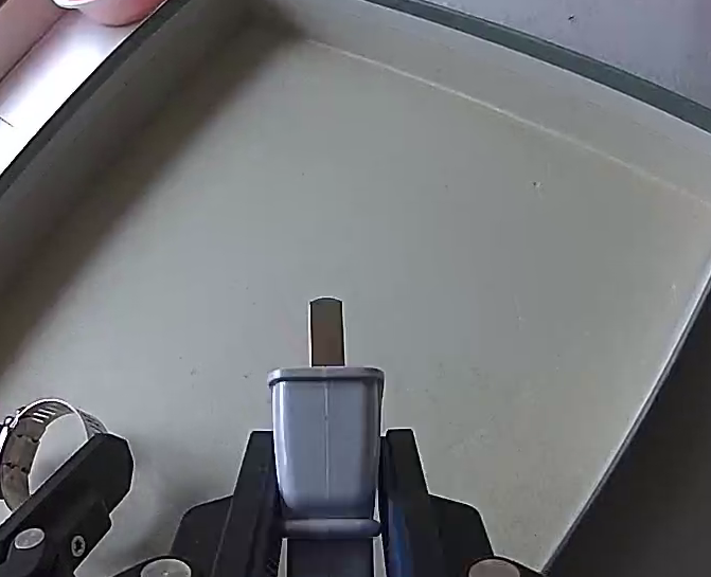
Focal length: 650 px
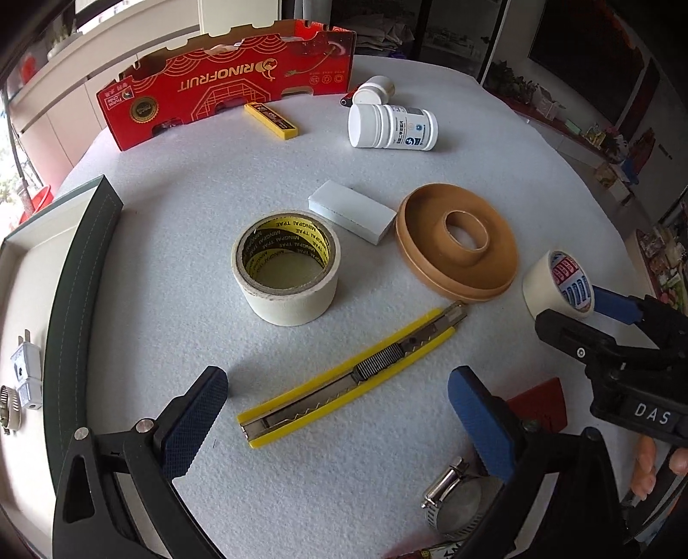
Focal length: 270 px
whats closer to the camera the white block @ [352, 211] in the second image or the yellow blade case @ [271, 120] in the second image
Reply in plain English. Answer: Of the white block @ [352, 211] in the second image and the yellow blade case @ [271, 120] in the second image, the camera is closer to the white block.
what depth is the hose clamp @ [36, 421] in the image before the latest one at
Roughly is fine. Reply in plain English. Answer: By my estimate, the hose clamp @ [36, 421] in the image before the latest one is 7 in from the camera.
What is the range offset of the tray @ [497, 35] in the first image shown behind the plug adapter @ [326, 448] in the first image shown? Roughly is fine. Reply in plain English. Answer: The extra depth of the tray @ [497, 35] in the first image shown over the plug adapter @ [326, 448] in the first image shown is 3 in.
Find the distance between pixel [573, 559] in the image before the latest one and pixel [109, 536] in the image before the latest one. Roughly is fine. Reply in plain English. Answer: Taking depth into account, pixel [573, 559] in the image before the latest one and pixel [109, 536] in the image before the latest one are 5 in apart.
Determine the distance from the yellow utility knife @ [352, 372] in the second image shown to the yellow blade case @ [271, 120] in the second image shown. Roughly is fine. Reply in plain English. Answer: Measured point to point, the yellow utility knife @ [352, 372] in the second image shown and the yellow blade case @ [271, 120] in the second image shown are 9 in apart.
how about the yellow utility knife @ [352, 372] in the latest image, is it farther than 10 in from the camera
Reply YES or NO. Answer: NO
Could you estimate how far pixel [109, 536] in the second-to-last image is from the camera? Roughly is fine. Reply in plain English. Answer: Pixel [109, 536] in the second-to-last image lies at roughly 7 in from the camera.
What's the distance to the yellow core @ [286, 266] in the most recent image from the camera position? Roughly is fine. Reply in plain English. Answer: From where the picture was taken, the yellow core @ [286, 266] in the most recent image is about 5 in away.
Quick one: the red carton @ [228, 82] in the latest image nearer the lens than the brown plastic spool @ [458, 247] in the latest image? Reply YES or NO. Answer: NO
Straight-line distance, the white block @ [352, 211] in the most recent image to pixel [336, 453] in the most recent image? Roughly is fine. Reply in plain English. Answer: The estimated distance from pixel [336, 453] in the most recent image to the white block @ [352, 211] in the most recent image is 5 in.
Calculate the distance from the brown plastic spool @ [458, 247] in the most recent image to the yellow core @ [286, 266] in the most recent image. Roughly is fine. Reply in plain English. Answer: The 3D distance between the brown plastic spool @ [458, 247] in the most recent image and the yellow core @ [286, 266] in the most recent image comes to 4 in.
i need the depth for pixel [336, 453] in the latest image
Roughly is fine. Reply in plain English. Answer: Pixel [336, 453] in the latest image has a depth from the camera of 4 in.
